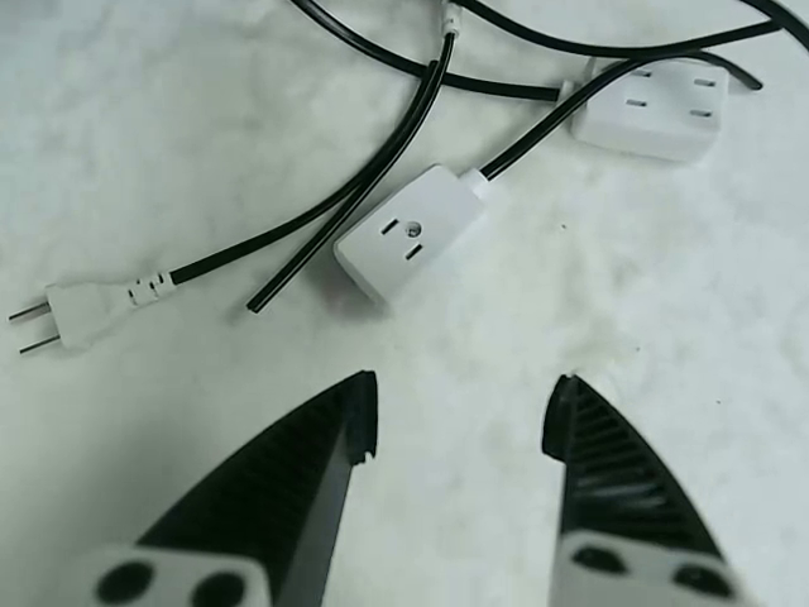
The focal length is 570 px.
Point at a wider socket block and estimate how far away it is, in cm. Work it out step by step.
Position in the image: (657, 106)
Endpoints: (593, 95), (721, 116)
Apparent size = sqrt((721 - 593)^2 + (116 - 95)^2) = 130 px
Actual size ≈ 4.3 cm
Depth = focal length * actual size / apparent size = 570 * 4.3 / 130 = 18.9 cm
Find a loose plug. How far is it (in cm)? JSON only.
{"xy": [82, 315], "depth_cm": 19.3}
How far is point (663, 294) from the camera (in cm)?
20.5
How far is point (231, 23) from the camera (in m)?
0.22
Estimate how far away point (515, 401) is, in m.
0.20
